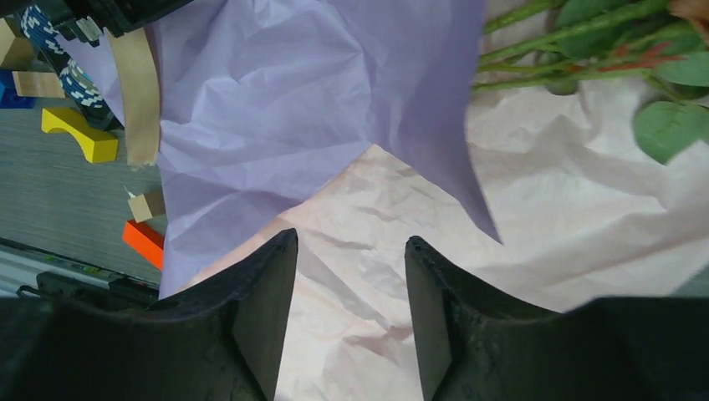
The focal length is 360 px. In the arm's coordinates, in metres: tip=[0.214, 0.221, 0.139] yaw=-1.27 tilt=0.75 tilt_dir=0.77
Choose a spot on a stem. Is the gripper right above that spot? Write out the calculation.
Stem: at (527, 45)
Going straight down, the gripper lands at: (420, 189)
Gap right in the image ~ 0.062 m
Gap up in the image ~ 0.092 m
Image right, in the arm's axes = (cos(yaw), sin(yaw)) = (cos(-1.27), sin(-1.27)) = (0.296, -0.955)
Image up, in the arm's axes = (-sin(yaw), cos(yaw)) = (0.955, 0.296)
Move = gap right * image right + gap up * image up = 0.062 * (0.296, -0.955) + 0.092 * (0.955, 0.296) = (0.106, -0.032) m
New position = tip + move = (0.214, 0.221) + (0.106, -0.032) = (0.320, 0.189) m
Distance to move = sqrt(0.106**2 + (-0.032)**2) = 0.111 m
Lined up (within 0.02 m)? 0.111 >= 0.02, so no
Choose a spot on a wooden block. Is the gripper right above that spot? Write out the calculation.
Wooden block: at (63, 120)
Going straight down, the gripper lands at: (420, 189)
Gap right in the image ~ -0.356 m
Gap up in the image ~ 0.049 m
Image right, in the arm's axes = (cos(yaw), sin(yaw)) = (cos(-1.27), sin(-1.27)) = (0.296, -0.955)
Image up, in the arm's axes = (-sin(yaw), cos(yaw)) = (0.955, 0.296)
Move = gap right * image right + gap up * image up = -0.356 * (0.296, -0.955) + 0.049 * (0.955, 0.296) = (-0.059, 0.354) m
New position = tip + move = (0.214, 0.221) + (-0.059, 0.354) = (0.155, 0.575) m
Distance to move = sqrt((-0.059)**2 + 0.354**2) = 0.359 m
Lined up (within 0.02 m)? 0.359 >= 0.02, so no
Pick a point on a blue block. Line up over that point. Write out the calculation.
Blue block: at (21, 100)
Going straight down, the gripper lands at: (420, 189)
Gap right in the image ~ -0.430 m
Gap up in the image ~ 0.068 m
Image right, in the arm's axes = (cos(yaw), sin(yaw)) = (cos(-1.27), sin(-1.27)) = (0.296, -0.955)
Image up, in the arm's axes = (-sin(yaw), cos(yaw)) = (0.955, 0.296)
Move = gap right * image right + gap up * image up = -0.430 * (0.296, -0.955) + 0.068 * (0.955, 0.296) = (-0.062, 0.431) m
New position = tip + move = (0.214, 0.221) + (-0.062, 0.431) = (0.152, 0.652) m
Distance to move = sqrt((-0.062)**2 + 0.431**2) = 0.435 m
Lined up to begin with (within 0.02 m)? 0.435 >= 0.02, so no
